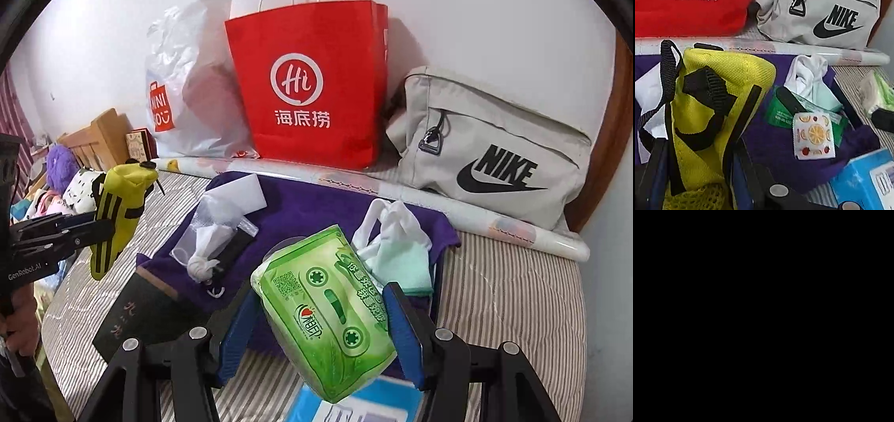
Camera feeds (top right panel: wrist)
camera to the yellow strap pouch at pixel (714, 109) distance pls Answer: approx. 0.103 meters
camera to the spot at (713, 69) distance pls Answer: approx. 0.109 meters
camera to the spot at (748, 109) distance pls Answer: approx. 0.102 meters
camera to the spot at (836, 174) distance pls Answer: approx. 0.292 meters
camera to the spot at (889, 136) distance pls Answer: approx. 0.438 meters
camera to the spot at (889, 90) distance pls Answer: approx. 0.224 meters
